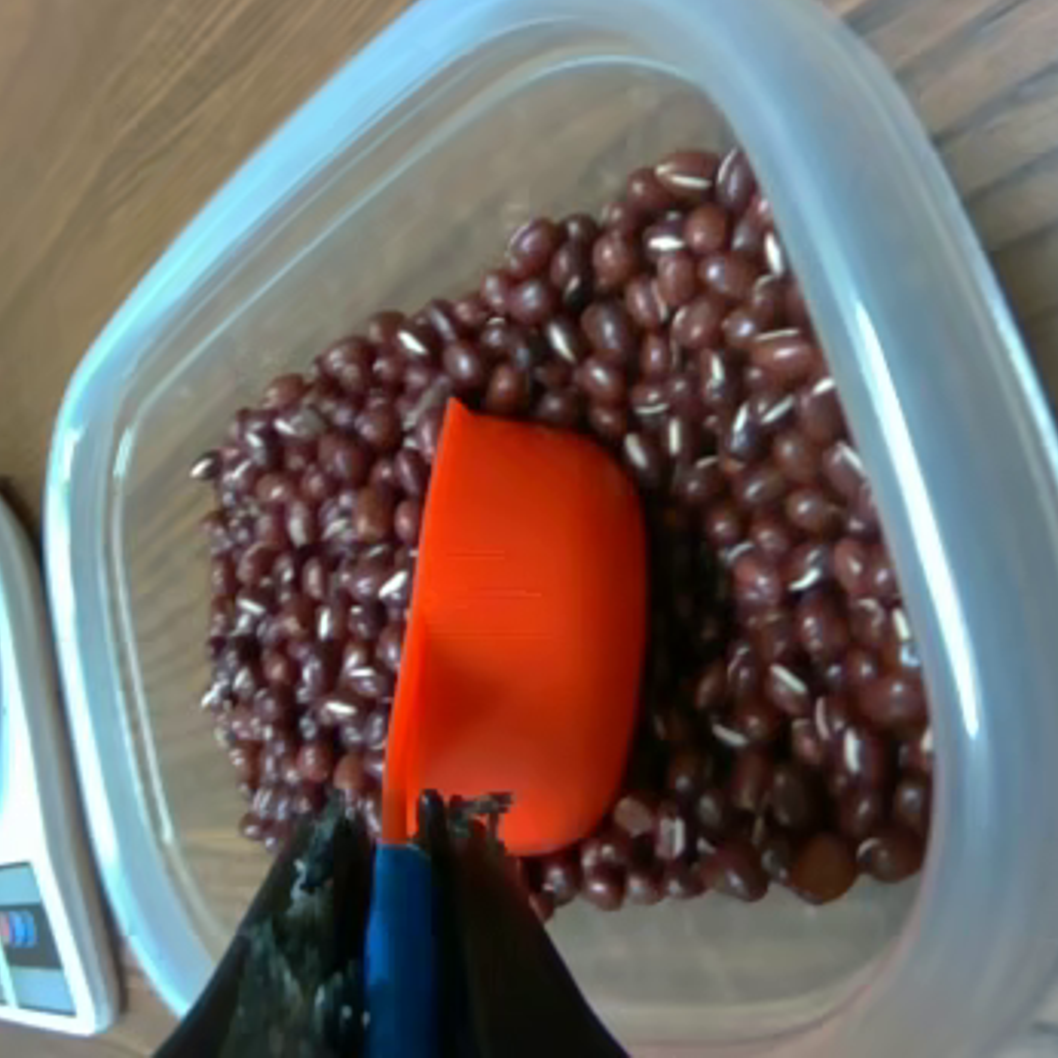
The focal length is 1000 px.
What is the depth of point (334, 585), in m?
0.158
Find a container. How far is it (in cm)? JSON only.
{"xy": [570, 65], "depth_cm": 10.2}
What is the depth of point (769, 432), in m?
0.119
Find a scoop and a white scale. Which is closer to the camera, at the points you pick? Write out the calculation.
Scoop: pixel (530, 600), depth ≈ 12.2 cm
White scale: pixel (13, 888), depth ≈ 36.3 cm
Depths: 12.2 < 36.3
Answer: scoop
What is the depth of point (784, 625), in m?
0.121
